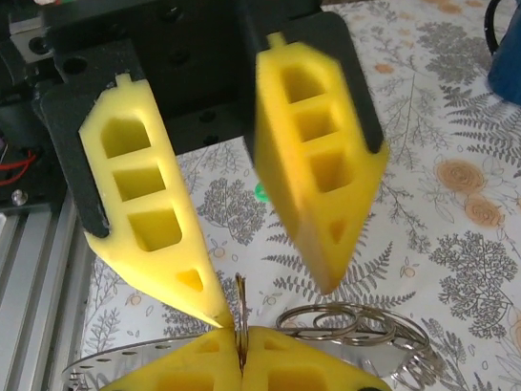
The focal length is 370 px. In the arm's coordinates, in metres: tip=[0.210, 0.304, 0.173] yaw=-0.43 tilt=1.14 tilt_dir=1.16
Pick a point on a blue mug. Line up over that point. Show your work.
Blue mug: pixel (514, 71)
Spot straight below the gripper: below the picture
Error right in the picture ≈ 0.270 m
Error up in the picture ≈ 0.298 m
Picture right, in the arm's axes = (cos(yaw), sin(yaw)) = (cos(-0.43), sin(-0.43)) = (0.909, -0.417)
Picture up, in the arm's axes = (-sin(yaw), cos(yaw)) = (0.417, 0.909)
Move = error right * picture right + error up * picture up = 0.270 * (0.909, -0.417) + 0.298 * (0.417, 0.909) = (0.370, 0.158) m
Target = tip + move = (0.210, 0.304) + (0.370, 0.158) = (0.580, 0.462) m
Distance to move = sqrt(0.370^2 + 0.158^2) = 0.402 m
Lined up before moving (within 0.02 m)? 0.402 >= 0.02, so no
